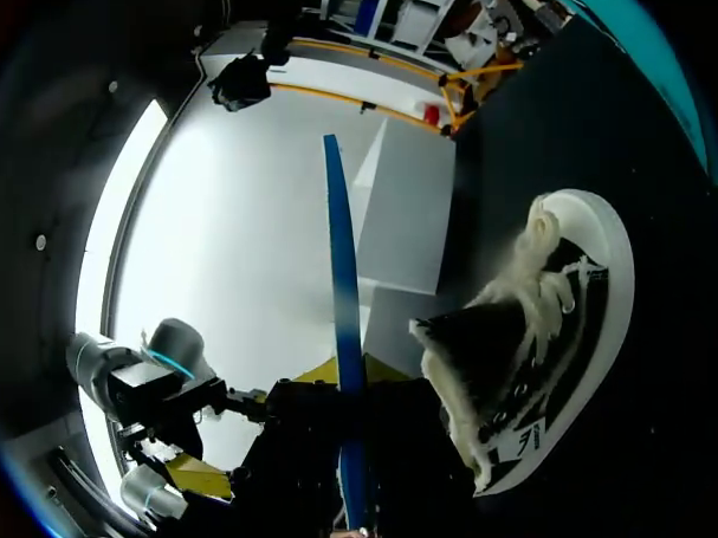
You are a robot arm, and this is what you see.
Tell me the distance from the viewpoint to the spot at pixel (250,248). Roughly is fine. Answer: 1.46 meters.
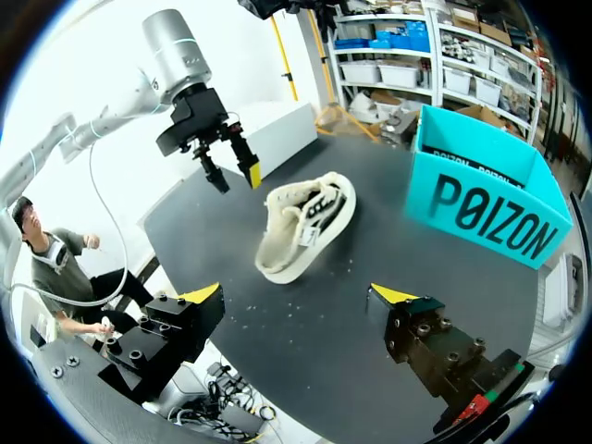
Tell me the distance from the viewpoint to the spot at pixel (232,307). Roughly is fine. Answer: 0.32 meters.
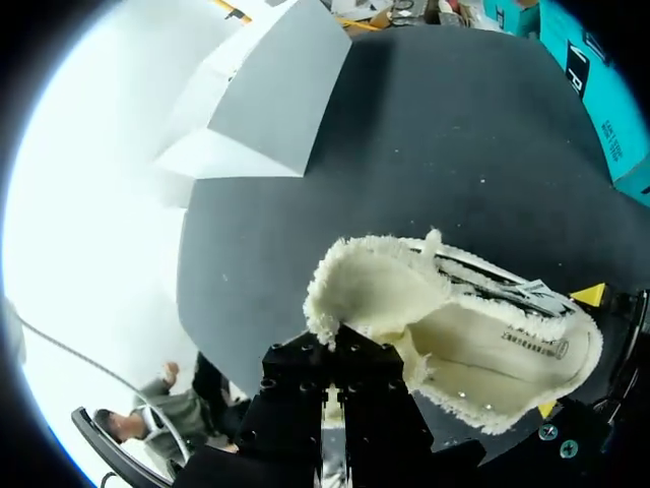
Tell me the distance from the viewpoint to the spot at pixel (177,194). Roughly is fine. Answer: 1.04 meters.
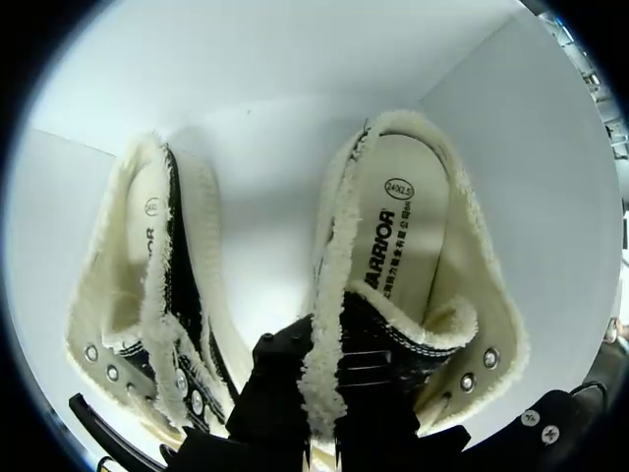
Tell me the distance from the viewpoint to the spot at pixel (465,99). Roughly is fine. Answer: 0.09 meters.
